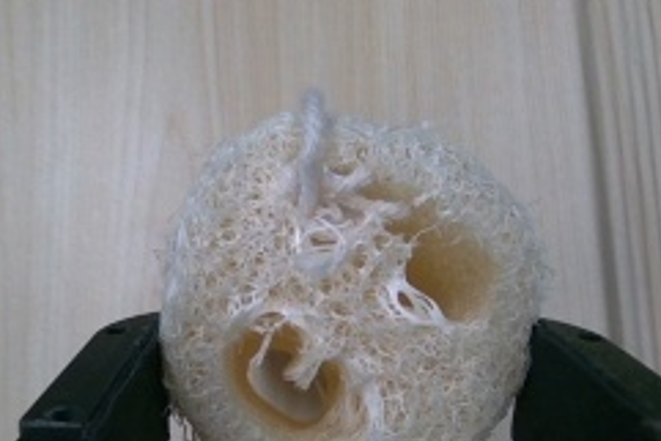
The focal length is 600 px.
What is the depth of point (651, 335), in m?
0.187
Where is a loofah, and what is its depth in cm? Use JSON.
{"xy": [352, 310], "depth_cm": 8.5}
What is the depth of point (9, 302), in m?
0.197
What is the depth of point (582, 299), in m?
0.189
